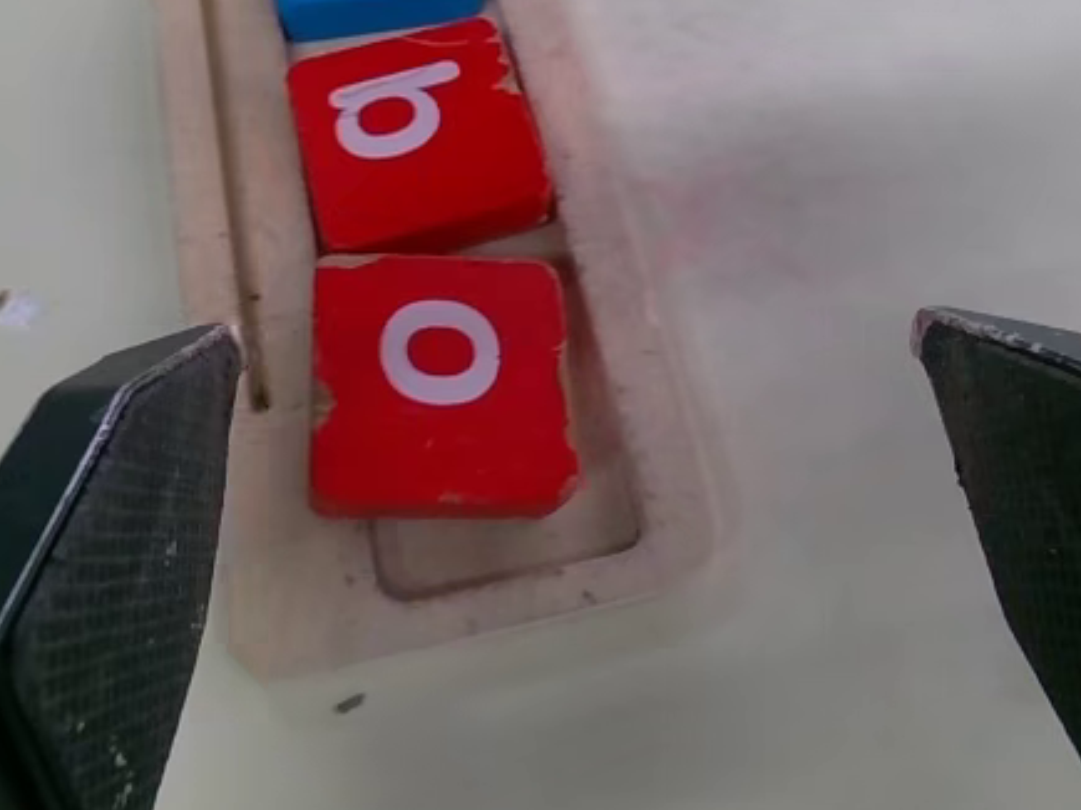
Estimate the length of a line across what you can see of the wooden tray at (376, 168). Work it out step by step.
Actual size ≈ 6.2 cm
Opposite edges: (174, 196), (605, 138)
Apparent size = √((605 − 174)² + (196 − 138)²) = 435 px
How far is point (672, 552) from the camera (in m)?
0.12
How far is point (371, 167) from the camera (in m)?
0.13
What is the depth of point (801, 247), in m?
0.14
